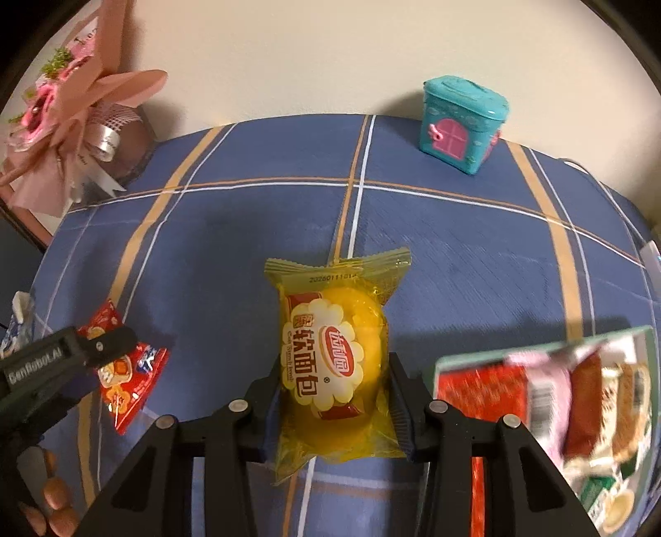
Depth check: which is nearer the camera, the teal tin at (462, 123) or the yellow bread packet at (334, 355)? the yellow bread packet
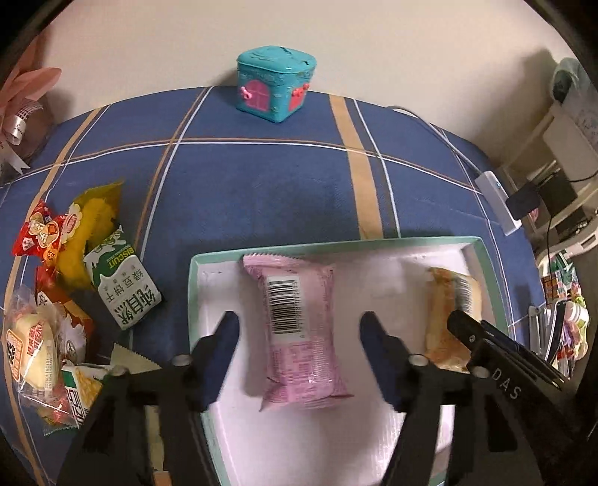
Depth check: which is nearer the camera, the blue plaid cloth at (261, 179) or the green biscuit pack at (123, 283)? the green biscuit pack
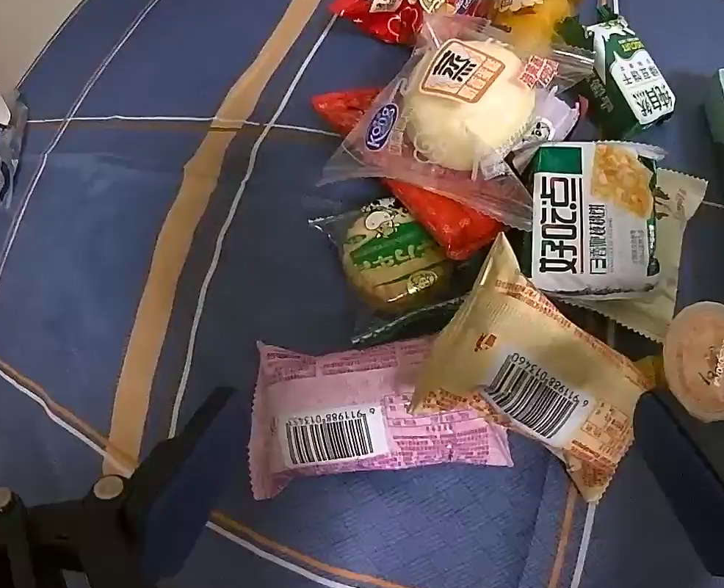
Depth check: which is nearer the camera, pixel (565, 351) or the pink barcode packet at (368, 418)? pixel (565, 351)
